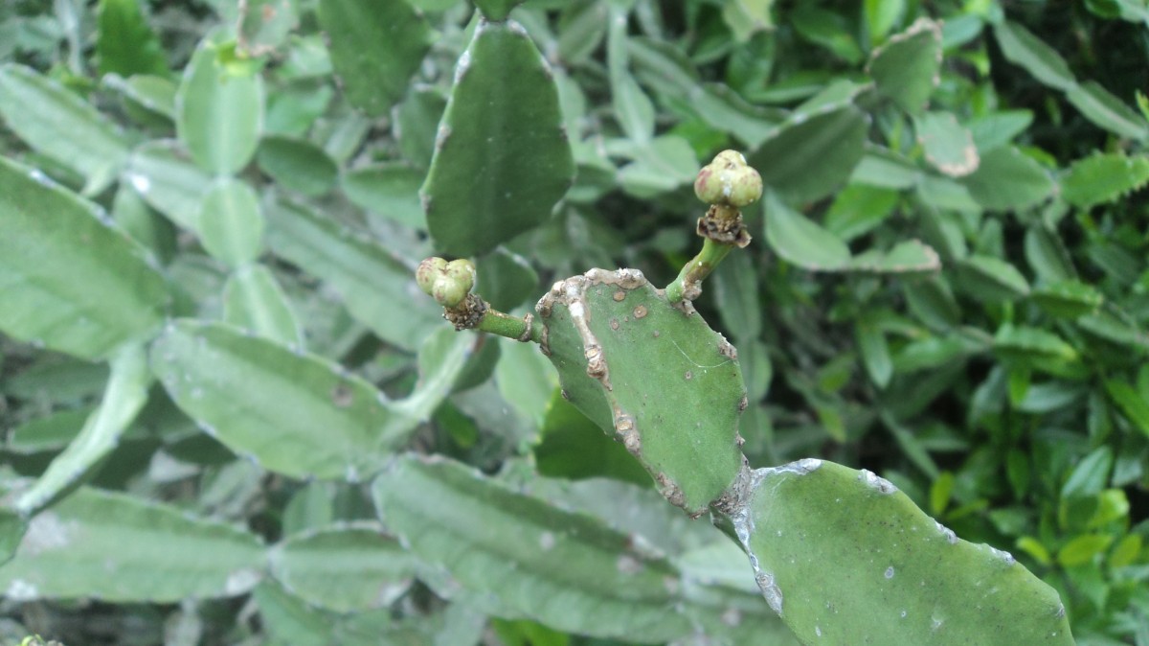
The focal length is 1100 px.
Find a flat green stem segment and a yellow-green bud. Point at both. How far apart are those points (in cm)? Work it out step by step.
Flat green stem segment: pixel (881, 565), depth ≈ 25.3 cm
Yellow-green bud: pixel (729, 182), depth ≈ 20.9 cm
Gap in the image plane ≈ 9.2 cm
Depth gap = 25.3 - 20.9 = 4.4 cm
Distance = √(gap in the image plane² + depth gap²) = √(9.2² + 4.4²) = 10.2 cm
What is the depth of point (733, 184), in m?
0.208
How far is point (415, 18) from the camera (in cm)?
37.4
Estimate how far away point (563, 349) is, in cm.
24.4
